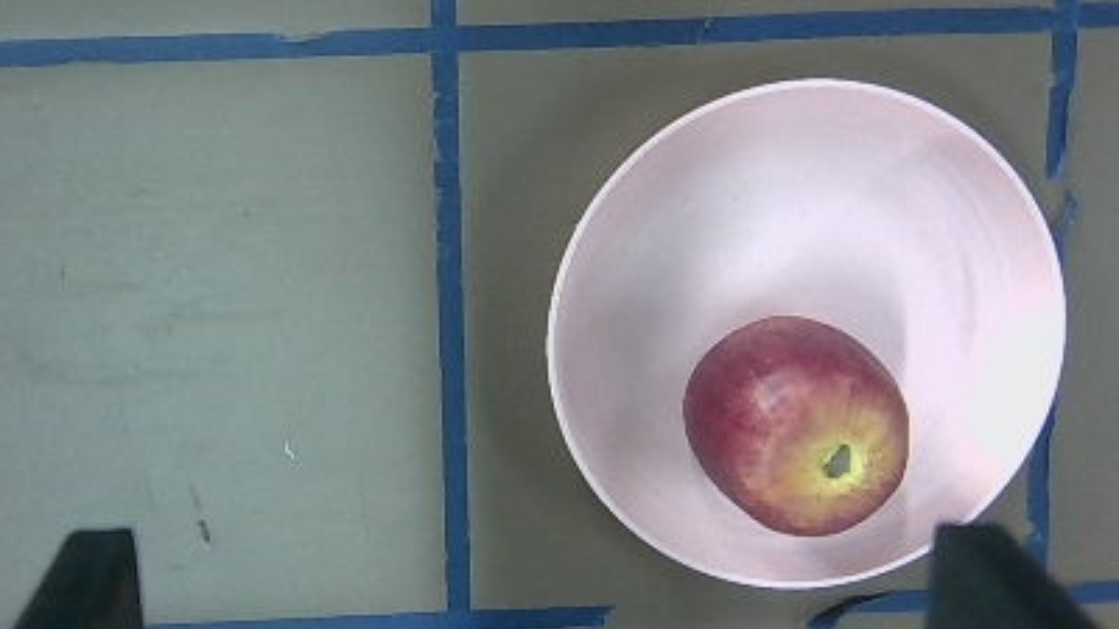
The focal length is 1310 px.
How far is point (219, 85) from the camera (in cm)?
49.8
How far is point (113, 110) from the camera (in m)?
0.499
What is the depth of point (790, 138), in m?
0.496
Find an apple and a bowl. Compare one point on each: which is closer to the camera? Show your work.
Apple: pixel (795, 420), depth ≈ 45.1 cm
Bowl: pixel (840, 202), depth ≈ 50.8 cm
Compare the depths: 45.1 < 50.8
Closer to the camera: apple
